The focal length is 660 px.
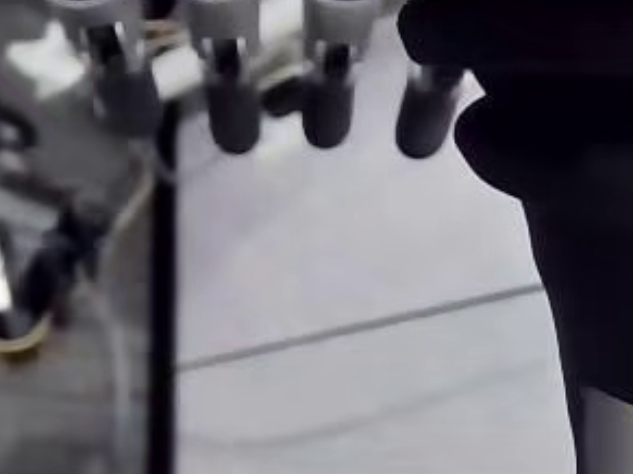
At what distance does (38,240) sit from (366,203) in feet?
1.261

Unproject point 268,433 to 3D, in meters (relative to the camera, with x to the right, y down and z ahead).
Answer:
(-0.056, 0.232, 0.753)

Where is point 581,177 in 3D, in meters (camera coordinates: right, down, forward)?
(0.025, -0.006, 0.064)

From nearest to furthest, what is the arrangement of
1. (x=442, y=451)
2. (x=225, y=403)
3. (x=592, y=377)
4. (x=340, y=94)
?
(x=592, y=377), (x=340, y=94), (x=442, y=451), (x=225, y=403)

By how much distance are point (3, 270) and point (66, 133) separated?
0.934 feet

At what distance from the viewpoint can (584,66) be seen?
0.174 feet

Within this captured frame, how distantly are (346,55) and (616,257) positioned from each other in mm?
81

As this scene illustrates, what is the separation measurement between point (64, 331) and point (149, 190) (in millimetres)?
258

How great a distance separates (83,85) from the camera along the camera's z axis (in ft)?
3.121

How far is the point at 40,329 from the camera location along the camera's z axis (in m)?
0.740

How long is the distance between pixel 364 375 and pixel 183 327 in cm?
29.7

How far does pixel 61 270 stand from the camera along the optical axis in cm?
77.1

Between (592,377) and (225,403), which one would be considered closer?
(592,377)

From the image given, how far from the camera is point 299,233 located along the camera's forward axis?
0.820 meters

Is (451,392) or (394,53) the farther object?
(394,53)

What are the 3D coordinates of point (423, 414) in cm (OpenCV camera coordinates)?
(10.7, 18.0, 65.6)

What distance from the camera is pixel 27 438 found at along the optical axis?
734 millimetres

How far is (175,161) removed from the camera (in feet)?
3.284

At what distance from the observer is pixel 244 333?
2.691 feet

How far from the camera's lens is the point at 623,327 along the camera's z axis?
72 millimetres

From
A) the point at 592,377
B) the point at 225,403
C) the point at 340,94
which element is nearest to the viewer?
the point at 592,377

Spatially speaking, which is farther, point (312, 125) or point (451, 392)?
point (451, 392)

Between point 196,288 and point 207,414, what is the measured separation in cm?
17.5
